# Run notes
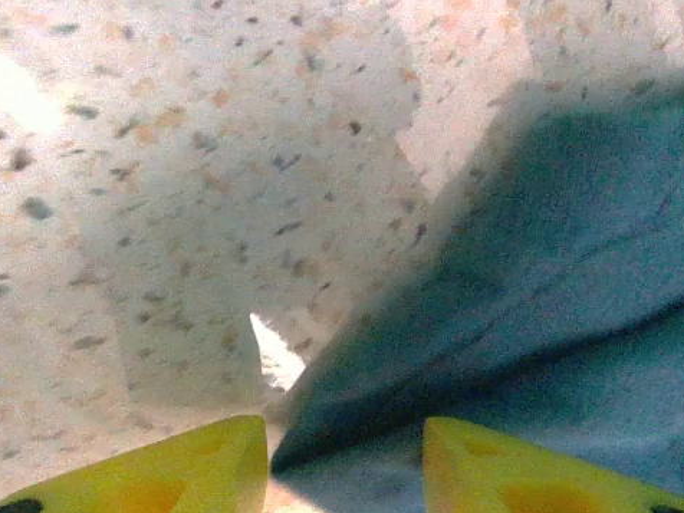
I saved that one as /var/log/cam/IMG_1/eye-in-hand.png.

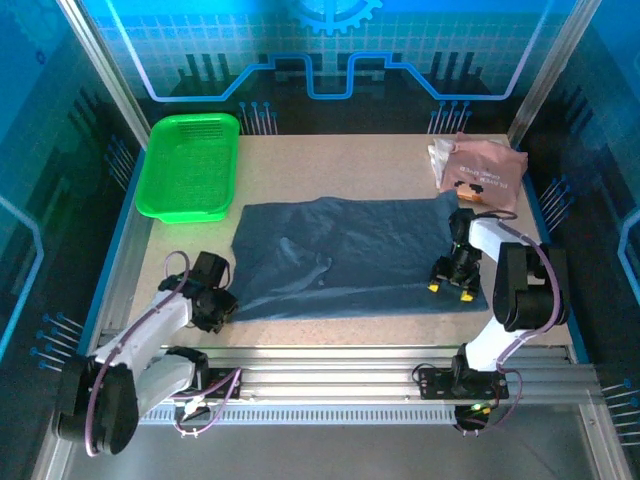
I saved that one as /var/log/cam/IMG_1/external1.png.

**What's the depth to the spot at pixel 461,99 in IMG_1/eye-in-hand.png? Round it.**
Approximately 0.08 meters.

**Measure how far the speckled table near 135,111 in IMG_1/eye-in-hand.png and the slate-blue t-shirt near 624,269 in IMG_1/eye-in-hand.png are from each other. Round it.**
Approximately 0.08 meters.

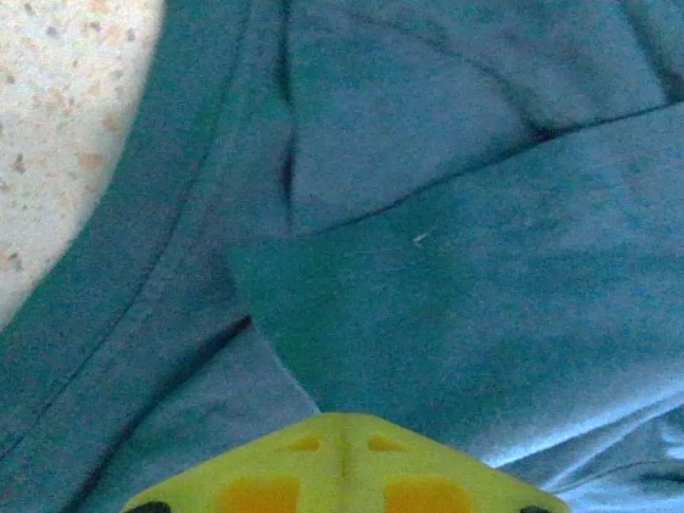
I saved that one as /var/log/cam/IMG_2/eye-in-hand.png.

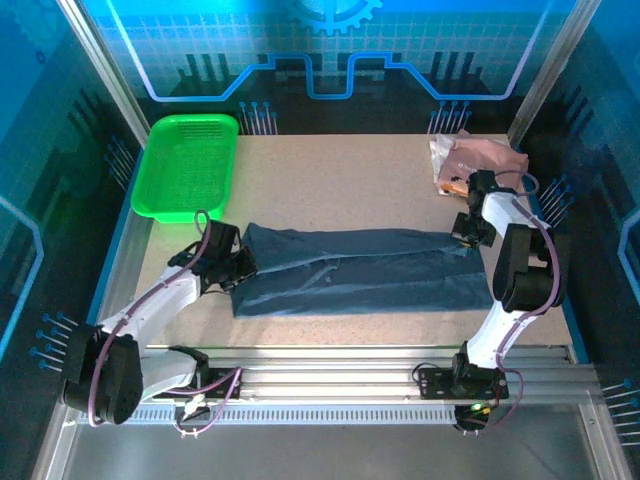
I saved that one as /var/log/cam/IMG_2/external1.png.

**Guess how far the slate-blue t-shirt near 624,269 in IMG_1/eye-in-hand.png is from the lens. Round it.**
Approximately 0.09 meters.

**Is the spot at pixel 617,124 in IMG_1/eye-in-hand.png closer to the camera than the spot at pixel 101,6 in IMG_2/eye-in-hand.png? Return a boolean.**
True

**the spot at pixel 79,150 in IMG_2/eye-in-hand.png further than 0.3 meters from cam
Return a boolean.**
False

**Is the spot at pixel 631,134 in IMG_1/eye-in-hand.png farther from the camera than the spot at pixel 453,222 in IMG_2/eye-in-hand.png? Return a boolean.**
False

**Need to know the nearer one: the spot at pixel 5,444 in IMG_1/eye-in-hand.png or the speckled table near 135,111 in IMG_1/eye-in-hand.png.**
The speckled table near 135,111 in IMG_1/eye-in-hand.png.

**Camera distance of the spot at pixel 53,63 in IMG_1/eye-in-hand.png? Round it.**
Approximately 0.07 meters.

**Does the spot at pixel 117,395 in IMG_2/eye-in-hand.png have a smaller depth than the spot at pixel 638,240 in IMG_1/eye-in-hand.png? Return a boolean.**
False

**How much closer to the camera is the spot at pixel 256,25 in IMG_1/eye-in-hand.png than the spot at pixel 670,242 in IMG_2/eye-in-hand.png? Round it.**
0.09 meters.

